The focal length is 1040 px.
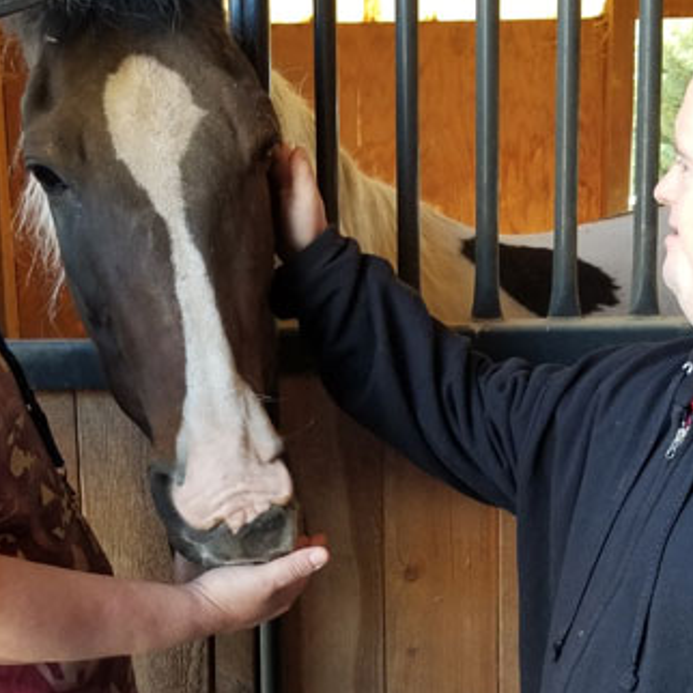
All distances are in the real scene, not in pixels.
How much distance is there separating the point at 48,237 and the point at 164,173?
47 centimetres

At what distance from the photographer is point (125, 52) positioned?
126 centimetres

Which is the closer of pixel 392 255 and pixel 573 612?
pixel 573 612

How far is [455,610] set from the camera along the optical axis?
1661 mm

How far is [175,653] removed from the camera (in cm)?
161

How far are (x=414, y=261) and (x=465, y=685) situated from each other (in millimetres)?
687

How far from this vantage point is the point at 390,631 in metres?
1.66

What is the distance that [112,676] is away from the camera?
45.3 inches

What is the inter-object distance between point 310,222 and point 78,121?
13.0 inches

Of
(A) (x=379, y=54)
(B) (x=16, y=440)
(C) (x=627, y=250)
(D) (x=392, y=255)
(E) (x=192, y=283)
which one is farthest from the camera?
(A) (x=379, y=54)

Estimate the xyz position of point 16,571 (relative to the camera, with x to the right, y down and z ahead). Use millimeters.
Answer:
(-272, 185, 855)

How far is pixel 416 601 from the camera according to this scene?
1650 mm

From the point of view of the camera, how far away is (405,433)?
1.38 meters

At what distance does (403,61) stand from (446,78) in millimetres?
5628

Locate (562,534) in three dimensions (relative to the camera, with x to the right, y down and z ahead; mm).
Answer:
(260, 225, 1269)

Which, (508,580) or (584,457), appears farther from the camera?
(508,580)

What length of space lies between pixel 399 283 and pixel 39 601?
2.29 ft

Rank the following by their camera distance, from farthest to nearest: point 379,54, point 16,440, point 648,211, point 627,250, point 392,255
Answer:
point 379,54, point 627,250, point 392,255, point 648,211, point 16,440

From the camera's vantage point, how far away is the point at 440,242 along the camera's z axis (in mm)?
2126

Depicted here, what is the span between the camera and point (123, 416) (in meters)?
1.49

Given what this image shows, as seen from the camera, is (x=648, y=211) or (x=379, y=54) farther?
(x=379, y=54)

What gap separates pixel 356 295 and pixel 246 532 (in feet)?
1.29

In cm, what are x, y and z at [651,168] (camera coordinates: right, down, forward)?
(47, -27, 159)
